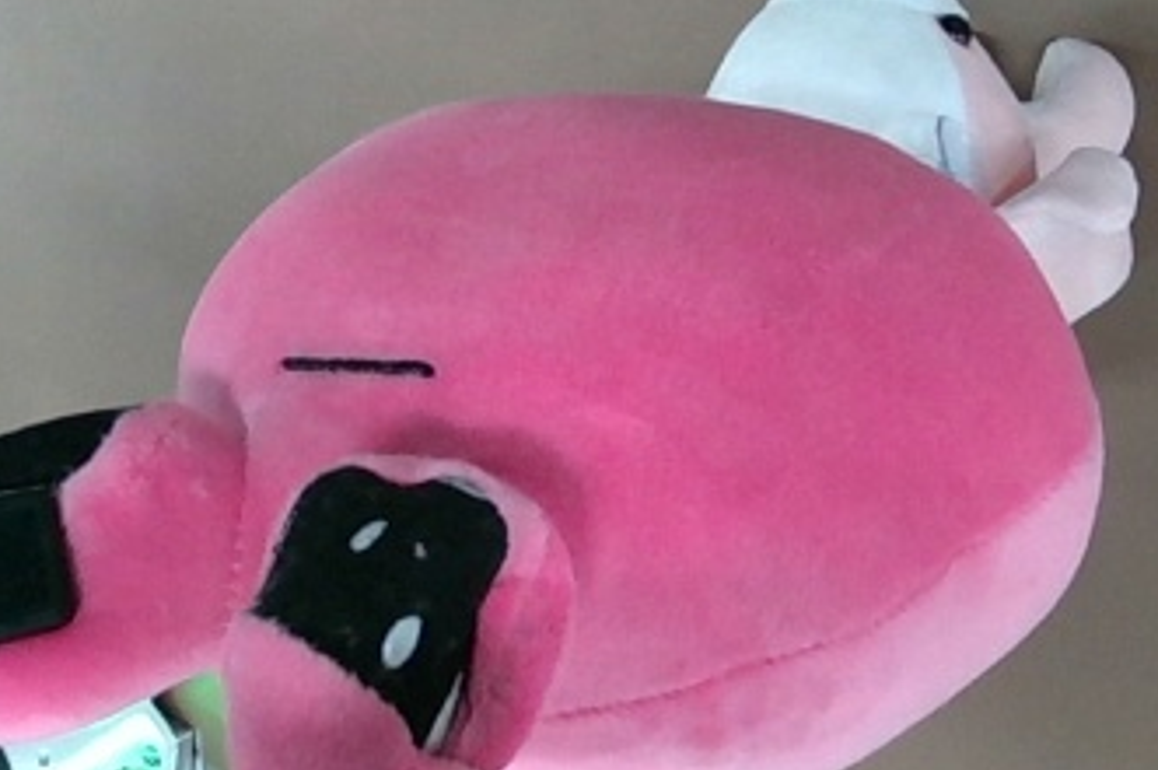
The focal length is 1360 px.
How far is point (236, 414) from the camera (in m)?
0.23
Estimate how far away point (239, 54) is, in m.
0.74
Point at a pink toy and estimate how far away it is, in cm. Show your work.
Position in the image: (617, 453)
Edges: (78, 577), (1075, 352)
Apparent size = √((1075 - 78)² + (577 - 352)²) = 1022 px
Physical size ≈ 16.9 cm
Distance from the camera = focal length · physical size / apparent size = 1360 · 16.9 / 1022 = 22.5 cm
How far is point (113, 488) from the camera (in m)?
0.21
